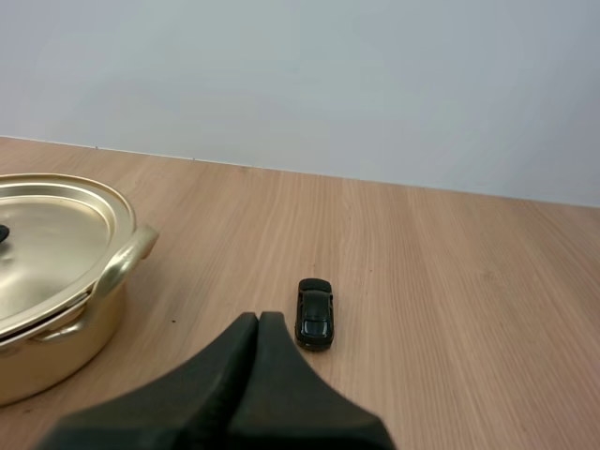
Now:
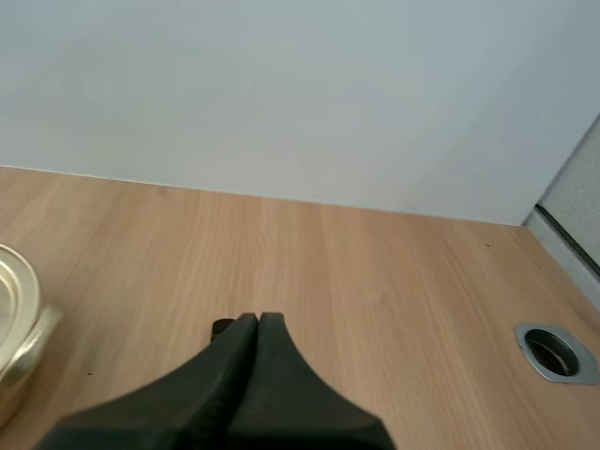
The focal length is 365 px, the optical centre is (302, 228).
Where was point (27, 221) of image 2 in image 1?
[120, 191]
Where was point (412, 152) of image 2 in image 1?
[511, 123]
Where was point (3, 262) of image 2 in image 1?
[101, 199]
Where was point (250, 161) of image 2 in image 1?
[332, 138]
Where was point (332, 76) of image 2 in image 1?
[423, 39]
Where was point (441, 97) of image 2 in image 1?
[547, 56]
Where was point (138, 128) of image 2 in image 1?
[224, 106]
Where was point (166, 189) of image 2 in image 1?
[247, 169]
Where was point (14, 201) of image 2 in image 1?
[110, 175]
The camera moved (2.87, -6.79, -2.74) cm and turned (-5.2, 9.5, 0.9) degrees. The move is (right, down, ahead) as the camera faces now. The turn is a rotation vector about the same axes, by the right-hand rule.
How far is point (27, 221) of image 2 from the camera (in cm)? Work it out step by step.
Match in image 1: (120, 191)
Lens distortion: small
Corrected for the turn = (120, 191) rotated by (5.2, -9.5, -0.9) degrees = (32, 155)
Parallax in y = 155 - 221 = -66 px
Pixels from centre = 155 - 228 = -73 px
Depth = (focal length × move down - pixels from centre × move ahead) / parallax = (365 × (-6.79) - (-73) × (-2.74)) / (-66) = (-2478.35 - 200.02) / (-66) = -2678.37 / (-66) = 40.6 cm
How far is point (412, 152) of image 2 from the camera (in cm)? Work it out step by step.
Match in image 1: (511, 123)
Lens distortion: small
Corrected for the turn = (511, 123) rotated by (5.2, -9.5, -0.9) degrees = (440, 93)
Parallax in y = 93 - 152 = -59 px
Pixels from centre = 93 - 228 = -135 px
Depth = (focal length × move down - pixels from centre × move ahead) / parallax = (365 × (-6.79) - (-135) × (-2.74)) / (-59) = (-2478.35 - 369.9) / (-59) = -2848.25 / (-59) = 48.3 cm
